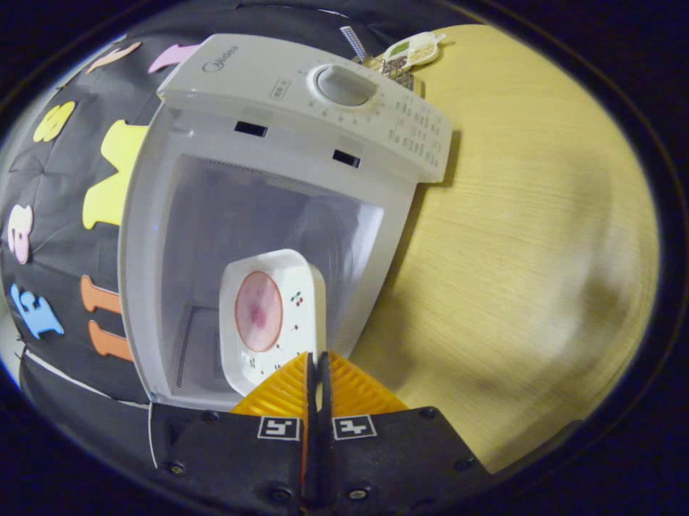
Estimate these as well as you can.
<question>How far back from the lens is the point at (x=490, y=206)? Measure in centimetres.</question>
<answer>17</answer>
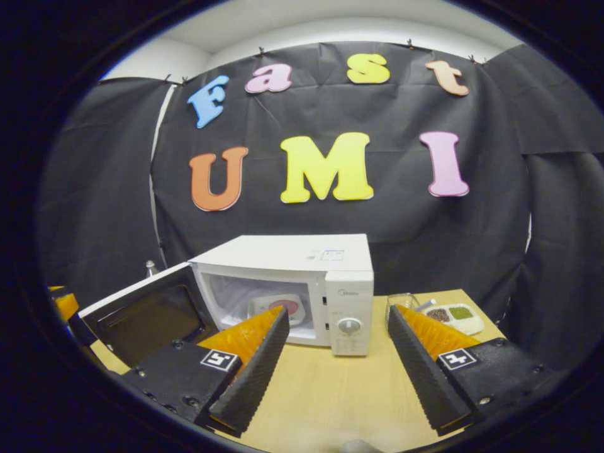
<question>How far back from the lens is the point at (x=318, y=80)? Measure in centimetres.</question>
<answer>70</answer>
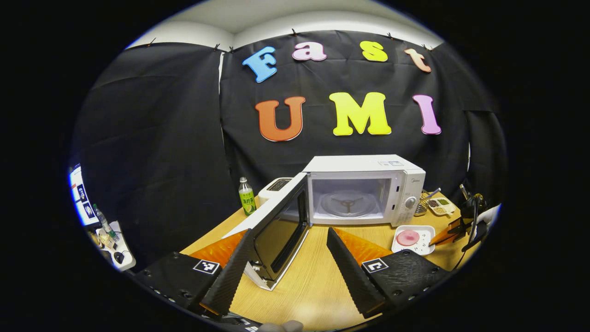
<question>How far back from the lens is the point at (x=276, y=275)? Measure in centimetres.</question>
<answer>26</answer>
